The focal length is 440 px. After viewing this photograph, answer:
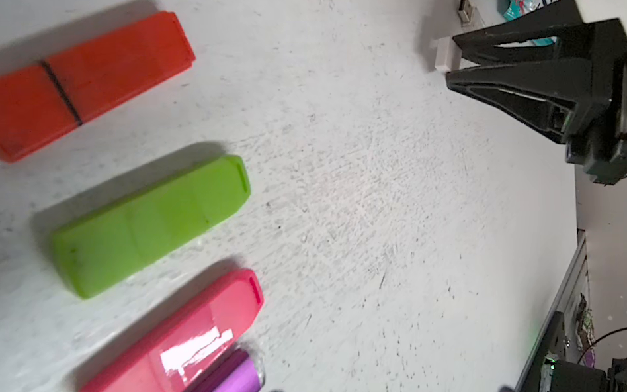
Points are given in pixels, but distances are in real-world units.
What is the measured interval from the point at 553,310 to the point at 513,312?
0.171m

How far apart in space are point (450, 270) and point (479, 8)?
18.6 cm

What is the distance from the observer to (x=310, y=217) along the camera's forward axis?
0.644 ft

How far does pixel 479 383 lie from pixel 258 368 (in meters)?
0.247

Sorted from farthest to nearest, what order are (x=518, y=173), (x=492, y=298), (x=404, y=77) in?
(x=518, y=173) → (x=492, y=298) → (x=404, y=77)

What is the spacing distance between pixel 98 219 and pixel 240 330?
6.0 centimetres

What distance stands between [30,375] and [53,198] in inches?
1.60

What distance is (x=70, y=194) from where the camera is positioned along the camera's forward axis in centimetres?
13.0

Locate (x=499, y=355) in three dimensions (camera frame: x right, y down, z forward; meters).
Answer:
(0.168, 0.133, 0.388)

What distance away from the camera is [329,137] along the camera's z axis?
20.2cm

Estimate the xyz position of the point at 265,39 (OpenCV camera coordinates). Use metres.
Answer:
(-0.017, -0.056, 0.171)

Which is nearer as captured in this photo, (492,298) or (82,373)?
(82,373)

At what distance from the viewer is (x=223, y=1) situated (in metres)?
0.157

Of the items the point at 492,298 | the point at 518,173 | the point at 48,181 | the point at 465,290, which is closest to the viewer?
the point at 48,181

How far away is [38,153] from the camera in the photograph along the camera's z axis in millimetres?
123

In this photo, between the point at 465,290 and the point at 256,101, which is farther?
the point at 465,290

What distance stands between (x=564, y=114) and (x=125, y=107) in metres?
0.203

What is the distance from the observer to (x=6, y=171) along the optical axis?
119 millimetres

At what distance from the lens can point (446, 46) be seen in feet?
0.797

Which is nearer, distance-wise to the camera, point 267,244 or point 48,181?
point 48,181

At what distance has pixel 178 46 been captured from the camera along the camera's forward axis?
0.138 metres

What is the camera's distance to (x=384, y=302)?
0.244 m

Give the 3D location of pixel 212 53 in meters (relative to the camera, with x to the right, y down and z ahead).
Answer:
(-0.033, -0.045, 0.156)
